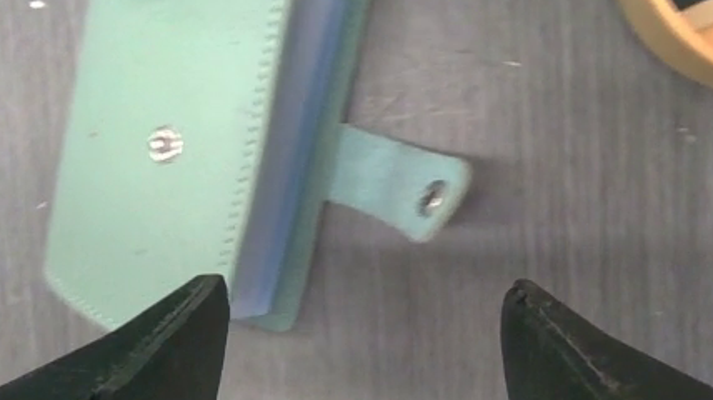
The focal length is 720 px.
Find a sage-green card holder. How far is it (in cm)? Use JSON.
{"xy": [212, 149], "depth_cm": 16.7}
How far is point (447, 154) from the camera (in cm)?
19.6
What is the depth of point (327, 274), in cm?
20.7
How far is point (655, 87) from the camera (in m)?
0.184
